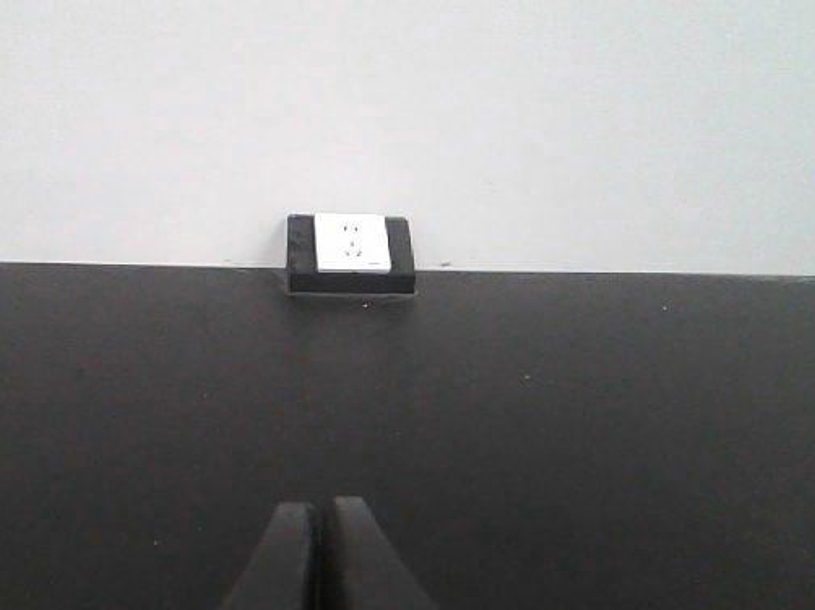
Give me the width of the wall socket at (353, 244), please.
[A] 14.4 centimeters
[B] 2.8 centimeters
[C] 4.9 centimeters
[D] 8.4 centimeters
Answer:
[D]
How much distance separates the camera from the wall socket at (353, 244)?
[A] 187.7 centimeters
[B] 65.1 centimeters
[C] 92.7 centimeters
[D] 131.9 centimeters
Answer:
[C]
